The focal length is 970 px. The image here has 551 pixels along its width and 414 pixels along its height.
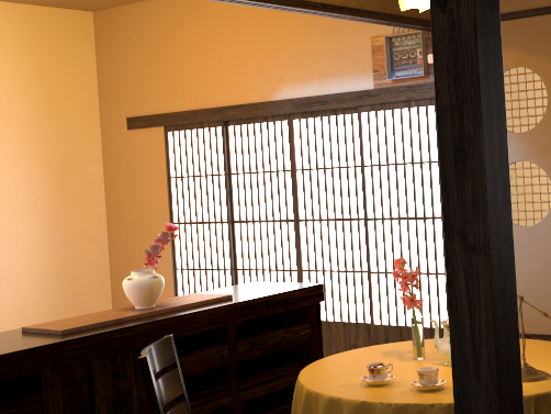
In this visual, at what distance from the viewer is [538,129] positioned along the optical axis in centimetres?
597

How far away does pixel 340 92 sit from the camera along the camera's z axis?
6.96 metres

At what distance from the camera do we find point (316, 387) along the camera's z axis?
3.98 meters

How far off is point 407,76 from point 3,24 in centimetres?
343

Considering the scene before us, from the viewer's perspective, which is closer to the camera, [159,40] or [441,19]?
[441,19]

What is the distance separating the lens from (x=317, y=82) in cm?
709

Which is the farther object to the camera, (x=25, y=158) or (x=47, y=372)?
(x=25, y=158)

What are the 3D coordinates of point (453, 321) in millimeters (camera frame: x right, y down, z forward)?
(367, 235, 1984)

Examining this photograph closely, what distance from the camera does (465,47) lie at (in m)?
1.92

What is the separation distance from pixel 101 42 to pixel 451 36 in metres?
7.01

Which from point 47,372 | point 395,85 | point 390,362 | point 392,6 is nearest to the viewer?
point 47,372

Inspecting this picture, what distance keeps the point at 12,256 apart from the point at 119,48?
196 centimetres

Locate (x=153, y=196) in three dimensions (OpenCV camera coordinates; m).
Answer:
(-1.02, -0.10, 8.32)

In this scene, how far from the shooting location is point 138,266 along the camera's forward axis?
849cm

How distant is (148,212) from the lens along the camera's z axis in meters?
8.37

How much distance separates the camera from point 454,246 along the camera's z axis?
6.46 ft

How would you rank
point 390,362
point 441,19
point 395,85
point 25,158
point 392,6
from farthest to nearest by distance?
point 25,158, point 395,85, point 392,6, point 390,362, point 441,19

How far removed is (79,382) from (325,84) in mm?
3633

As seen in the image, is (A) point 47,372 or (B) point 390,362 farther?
(B) point 390,362

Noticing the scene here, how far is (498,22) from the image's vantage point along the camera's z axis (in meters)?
1.97

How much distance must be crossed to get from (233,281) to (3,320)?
1.83 m

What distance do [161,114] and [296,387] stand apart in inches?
173

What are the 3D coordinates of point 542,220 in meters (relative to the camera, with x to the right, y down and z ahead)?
(1.68, 0.08, 6.00)
